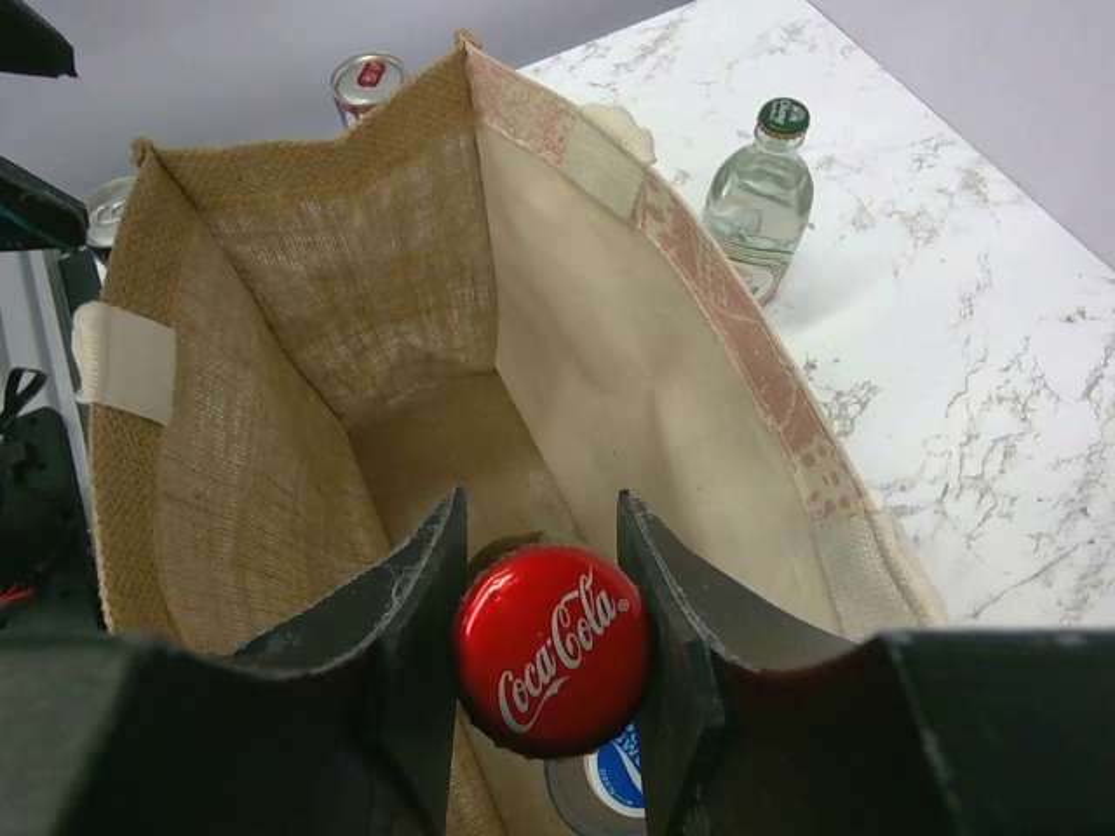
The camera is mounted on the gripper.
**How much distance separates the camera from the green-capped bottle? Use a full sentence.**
From the look of it, the green-capped bottle is 15.7 inches from the camera.

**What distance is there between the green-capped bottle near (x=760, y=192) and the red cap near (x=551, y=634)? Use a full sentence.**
Between the green-capped bottle near (x=760, y=192) and the red cap near (x=551, y=634), the distance is 14.5 inches.

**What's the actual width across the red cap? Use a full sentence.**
The estimated width of the red cap is 1.1 inches.

